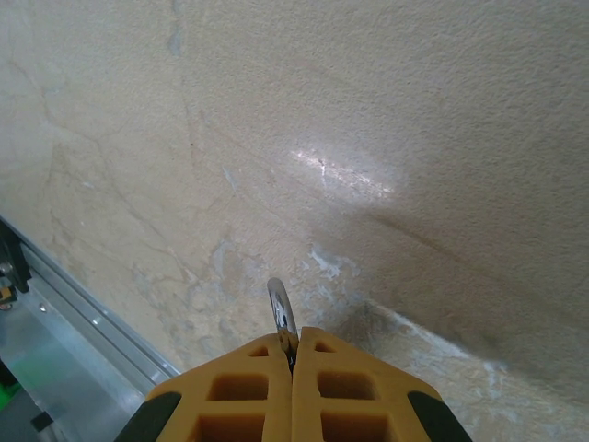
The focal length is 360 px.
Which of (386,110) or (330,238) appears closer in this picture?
(386,110)

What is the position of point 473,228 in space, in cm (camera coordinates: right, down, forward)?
(4.0, 0.2, 7.9)

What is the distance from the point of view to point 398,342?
105 millimetres

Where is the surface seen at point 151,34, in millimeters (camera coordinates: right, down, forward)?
(-45, -59, 116)

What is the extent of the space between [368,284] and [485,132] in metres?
0.051

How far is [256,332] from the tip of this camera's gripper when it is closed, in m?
0.057

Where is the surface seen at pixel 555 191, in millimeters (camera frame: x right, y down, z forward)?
(50, -5, 68)

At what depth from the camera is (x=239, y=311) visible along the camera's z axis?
0.148m

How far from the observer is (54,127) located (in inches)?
7.29

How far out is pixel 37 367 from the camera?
368mm

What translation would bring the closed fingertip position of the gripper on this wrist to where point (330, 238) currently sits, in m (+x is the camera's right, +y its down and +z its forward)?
(0.010, -0.028, 0.011)

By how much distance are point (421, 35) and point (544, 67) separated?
23 mm

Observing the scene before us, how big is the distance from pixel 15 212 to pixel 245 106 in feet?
0.924

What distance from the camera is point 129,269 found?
0.652ft

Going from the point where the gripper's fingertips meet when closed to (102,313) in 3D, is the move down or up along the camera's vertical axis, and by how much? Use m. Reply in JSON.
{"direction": "down", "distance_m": 0.034}

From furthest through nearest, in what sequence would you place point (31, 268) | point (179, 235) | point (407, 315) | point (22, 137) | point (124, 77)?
point (31, 268)
point (22, 137)
point (179, 235)
point (124, 77)
point (407, 315)

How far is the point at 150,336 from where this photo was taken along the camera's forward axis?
0.219 metres

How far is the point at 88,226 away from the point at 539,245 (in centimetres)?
21.7

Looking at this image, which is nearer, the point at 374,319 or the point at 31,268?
the point at 374,319

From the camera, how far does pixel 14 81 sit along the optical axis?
0.632 feet

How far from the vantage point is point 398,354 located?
106mm

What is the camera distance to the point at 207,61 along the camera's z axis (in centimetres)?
10.6

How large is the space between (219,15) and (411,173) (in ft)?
0.218

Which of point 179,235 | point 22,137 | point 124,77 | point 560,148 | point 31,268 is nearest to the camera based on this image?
point 560,148

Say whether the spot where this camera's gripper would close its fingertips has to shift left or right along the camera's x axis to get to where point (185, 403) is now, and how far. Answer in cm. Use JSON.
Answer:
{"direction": "left", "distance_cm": 1.9}

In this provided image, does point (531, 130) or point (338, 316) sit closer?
point (531, 130)
